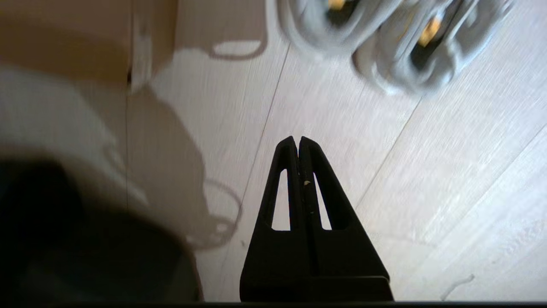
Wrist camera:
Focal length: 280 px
The estimated depth of the point at (x=476, y=191) from the camera is 47.6 cm.
Depth-wise, of the point at (x=202, y=25) and the point at (x=380, y=155), the nearer is the point at (x=202, y=25).
Measured from the camera, the point at (x=39, y=165) is 42.4 cm away.
From the lens, the point at (x=235, y=158) is about 45.5 cm away.
The point at (x=272, y=31) and the point at (x=159, y=107) differ in depth, and the closer of them is the point at (x=272, y=31).
